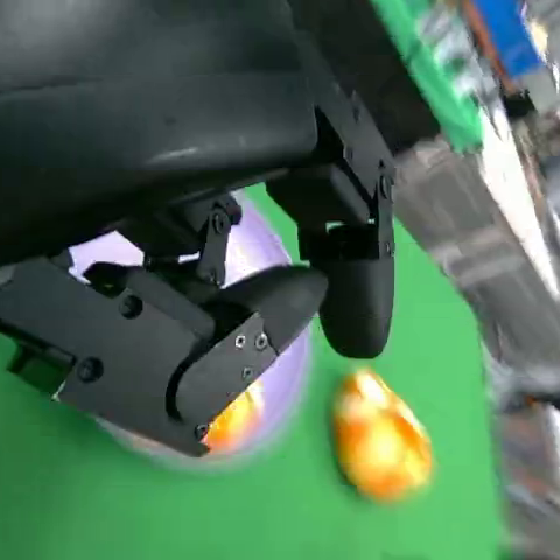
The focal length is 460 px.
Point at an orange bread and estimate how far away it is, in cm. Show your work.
Location: (380, 443)
Edge pixels: (337, 389), (414, 492)
Apparent span = √((414 − 337)² + (492 − 389)²) = 129 px
Actual span ≈ 10.0 cm
Depth = focal length × actual span ÷ apparent span = 460 × 10.0 ÷ 129 = 35.7 cm
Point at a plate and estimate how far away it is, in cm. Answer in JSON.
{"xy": [287, 371], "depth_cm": 34.1}
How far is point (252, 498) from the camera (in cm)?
28.2
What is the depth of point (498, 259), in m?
1.522
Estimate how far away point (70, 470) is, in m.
0.211
